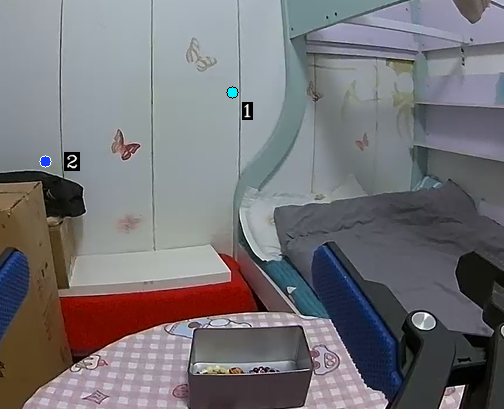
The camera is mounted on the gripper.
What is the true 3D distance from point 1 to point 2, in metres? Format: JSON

{"estimate_m": 0.9}

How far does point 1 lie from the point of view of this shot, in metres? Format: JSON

{"estimate_m": 1.5}

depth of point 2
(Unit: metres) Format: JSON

{"estimate_m": 1.3}

